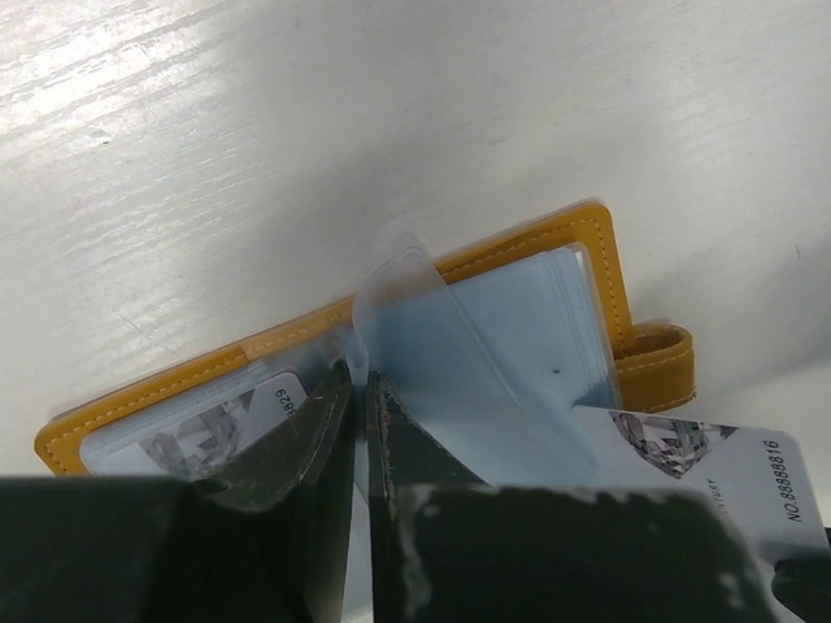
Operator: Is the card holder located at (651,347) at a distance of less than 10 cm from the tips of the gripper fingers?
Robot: yes
